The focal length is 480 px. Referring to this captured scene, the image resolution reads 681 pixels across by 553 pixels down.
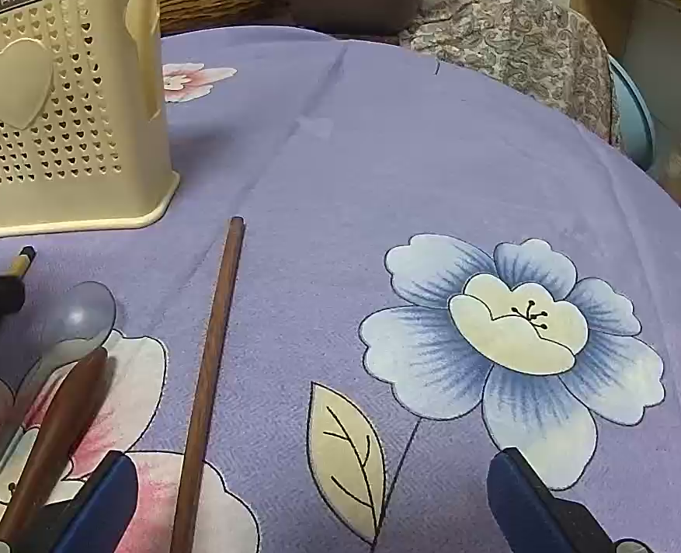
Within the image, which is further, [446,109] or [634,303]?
[446,109]

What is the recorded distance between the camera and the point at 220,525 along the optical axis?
0.129 m

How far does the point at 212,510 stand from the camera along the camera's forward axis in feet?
0.435

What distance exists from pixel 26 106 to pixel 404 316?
215 mm

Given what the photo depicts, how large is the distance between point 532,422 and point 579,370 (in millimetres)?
38

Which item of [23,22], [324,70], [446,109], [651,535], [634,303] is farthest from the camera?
[324,70]

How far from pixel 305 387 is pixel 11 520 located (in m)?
0.118

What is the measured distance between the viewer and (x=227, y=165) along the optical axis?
0.996ft

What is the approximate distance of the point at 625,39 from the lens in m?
1.023

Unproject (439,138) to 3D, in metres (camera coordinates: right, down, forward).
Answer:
(0.075, -0.104, 0.344)

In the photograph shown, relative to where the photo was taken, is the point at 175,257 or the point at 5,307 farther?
the point at 175,257

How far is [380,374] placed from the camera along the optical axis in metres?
0.178

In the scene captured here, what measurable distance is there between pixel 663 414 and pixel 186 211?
0.864ft

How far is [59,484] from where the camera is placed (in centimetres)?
13.2

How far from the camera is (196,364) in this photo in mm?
178

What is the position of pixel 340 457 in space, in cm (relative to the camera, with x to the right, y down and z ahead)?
(0.0, 6.0, 15.0)

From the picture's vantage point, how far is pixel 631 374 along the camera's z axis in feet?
0.587

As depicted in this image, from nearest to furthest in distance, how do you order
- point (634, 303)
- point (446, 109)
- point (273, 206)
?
point (634, 303) < point (273, 206) < point (446, 109)

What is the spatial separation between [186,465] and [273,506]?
3.3cm

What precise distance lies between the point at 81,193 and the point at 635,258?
0.318 meters

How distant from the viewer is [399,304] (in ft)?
0.683

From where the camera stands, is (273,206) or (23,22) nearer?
(23,22)

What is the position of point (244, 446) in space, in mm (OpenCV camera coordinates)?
(-32, 57, 152)
